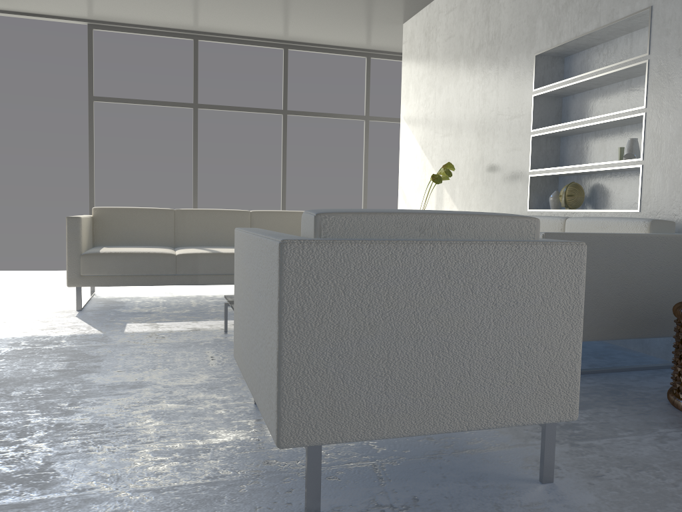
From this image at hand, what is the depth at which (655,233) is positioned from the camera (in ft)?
8.18

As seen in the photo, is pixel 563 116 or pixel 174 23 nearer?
pixel 563 116

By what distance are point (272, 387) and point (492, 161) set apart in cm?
332

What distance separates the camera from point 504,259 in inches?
53.0

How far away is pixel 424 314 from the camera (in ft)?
4.26

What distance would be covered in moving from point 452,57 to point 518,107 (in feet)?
3.69

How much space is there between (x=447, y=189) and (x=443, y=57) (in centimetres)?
112

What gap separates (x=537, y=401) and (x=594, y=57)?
2.81 meters

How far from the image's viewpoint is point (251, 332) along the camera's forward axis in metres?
1.57

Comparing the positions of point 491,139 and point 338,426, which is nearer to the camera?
point 338,426

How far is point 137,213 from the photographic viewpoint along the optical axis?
14.2 feet

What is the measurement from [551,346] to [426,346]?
0.32 metres

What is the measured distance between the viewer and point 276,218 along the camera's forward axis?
15.1 ft

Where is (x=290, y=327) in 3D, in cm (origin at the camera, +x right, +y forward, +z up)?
(-10, 121, -15)

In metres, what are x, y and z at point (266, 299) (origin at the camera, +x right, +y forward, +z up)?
(-0.17, 1.34, -0.10)

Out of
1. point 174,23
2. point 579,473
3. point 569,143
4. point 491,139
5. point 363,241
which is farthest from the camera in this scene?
point 174,23

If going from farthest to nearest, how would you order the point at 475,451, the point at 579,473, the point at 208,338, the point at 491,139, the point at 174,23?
the point at 174,23
the point at 491,139
the point at 208,338
the point at 475,451
the point at 579,473

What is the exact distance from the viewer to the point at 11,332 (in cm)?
304

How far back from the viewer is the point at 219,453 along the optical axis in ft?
5.21

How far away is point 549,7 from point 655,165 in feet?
4.42

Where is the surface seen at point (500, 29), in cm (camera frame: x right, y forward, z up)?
(111, 410, 157)

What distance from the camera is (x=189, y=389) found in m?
2.15
